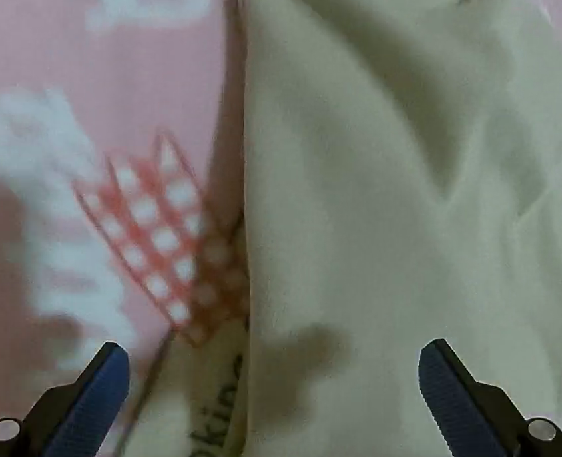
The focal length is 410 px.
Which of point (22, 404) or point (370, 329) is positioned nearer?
point (22, 404)

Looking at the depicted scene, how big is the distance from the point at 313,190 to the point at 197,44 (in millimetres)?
89

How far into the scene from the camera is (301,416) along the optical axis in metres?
0.170

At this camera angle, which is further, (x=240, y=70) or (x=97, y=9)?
(x=240, y=70)

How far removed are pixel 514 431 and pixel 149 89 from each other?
0.589 feet

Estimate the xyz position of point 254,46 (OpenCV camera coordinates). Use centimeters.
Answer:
(-1.2, -8.5, 17.7)

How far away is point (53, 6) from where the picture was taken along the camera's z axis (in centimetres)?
14.3

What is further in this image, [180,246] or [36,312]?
[180,246]

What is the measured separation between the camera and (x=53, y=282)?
0.147 metres

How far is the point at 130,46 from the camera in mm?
163

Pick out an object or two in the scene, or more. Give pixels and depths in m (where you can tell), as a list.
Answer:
- garment (406, 194)
- bed (0, 14): 0.130 m

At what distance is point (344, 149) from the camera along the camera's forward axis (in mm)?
182

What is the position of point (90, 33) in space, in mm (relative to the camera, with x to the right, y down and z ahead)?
(-84, -87, 153)

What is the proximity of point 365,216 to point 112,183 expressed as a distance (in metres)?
0.112

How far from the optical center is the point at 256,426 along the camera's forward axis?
168 mm

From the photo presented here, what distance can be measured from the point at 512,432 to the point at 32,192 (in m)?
0.177

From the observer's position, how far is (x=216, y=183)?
0.600ft

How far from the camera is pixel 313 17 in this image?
187mm
